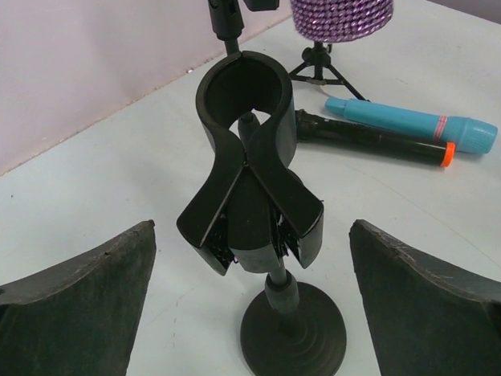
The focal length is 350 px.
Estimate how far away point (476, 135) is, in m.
0.441
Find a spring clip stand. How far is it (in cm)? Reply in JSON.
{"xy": [250, 154], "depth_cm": 14.4}
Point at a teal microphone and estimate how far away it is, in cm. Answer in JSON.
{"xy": [411, 126], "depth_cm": 48.0}
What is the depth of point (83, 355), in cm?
8.7
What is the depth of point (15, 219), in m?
0.518
